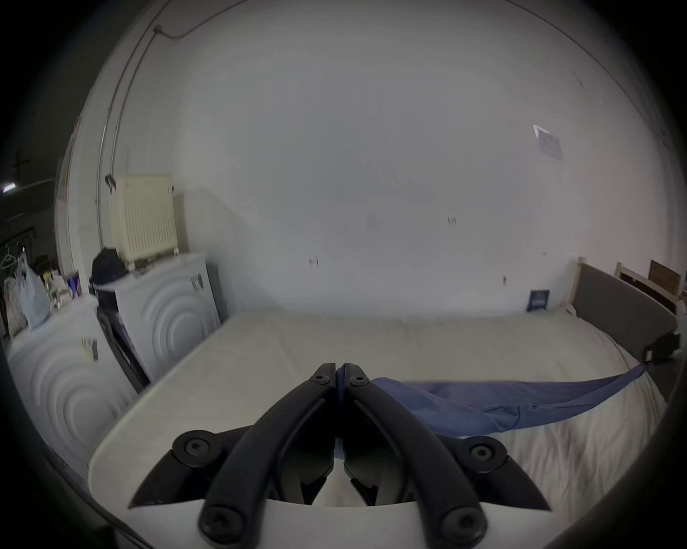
### Find the distance between point (307, 198) and the camera. In mm, please. Number only.
892

### Find the distance between point (260, 403) and the camera. In mm, please. Number only.
458

### Find the distance between point (321, 125) and the camera. In mm, please. Number only.
772

### Find the distance between point (411, 382) and the camera. In mm, please. Number only.
529

### Find the distance between point (435, 295) and the camera. In mm, please. Number only.
928

### Find the distance between point (226, 425) and the camera. In mm, please. Number only.
370

### What distance is there between point (226, 425) and point (307, 198) (mm)? Number only.
918

